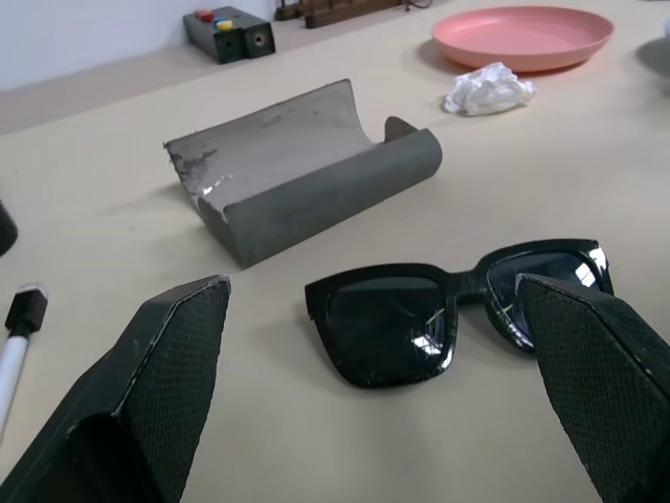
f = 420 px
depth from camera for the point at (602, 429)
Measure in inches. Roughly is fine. approximately 3 inches
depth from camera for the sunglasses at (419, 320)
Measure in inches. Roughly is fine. approximately 7 inches
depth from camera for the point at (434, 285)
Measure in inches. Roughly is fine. approximately 7 inches
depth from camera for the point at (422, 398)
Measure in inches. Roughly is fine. approximately 7 inches
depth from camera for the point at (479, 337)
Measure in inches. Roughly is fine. approximately 8 inches
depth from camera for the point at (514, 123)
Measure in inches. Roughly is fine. approximately 13 inches
